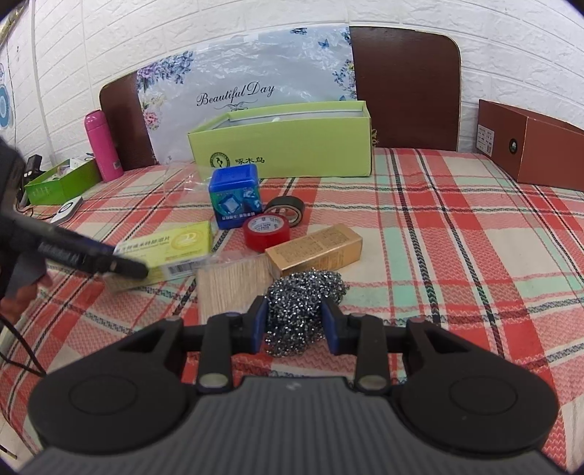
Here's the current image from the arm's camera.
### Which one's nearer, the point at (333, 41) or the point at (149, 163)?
The point at (333, 41).

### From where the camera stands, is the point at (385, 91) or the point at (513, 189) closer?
The point at (513, 189).

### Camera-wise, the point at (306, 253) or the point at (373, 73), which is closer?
The point at (306, 253).

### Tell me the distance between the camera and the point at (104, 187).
Around 20.5 inches.

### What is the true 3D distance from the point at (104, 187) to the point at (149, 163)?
Around 5.4 inches.

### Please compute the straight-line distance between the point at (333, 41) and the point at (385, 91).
Around 5.2 inches.

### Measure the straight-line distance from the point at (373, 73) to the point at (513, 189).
Around 12.4 inches.

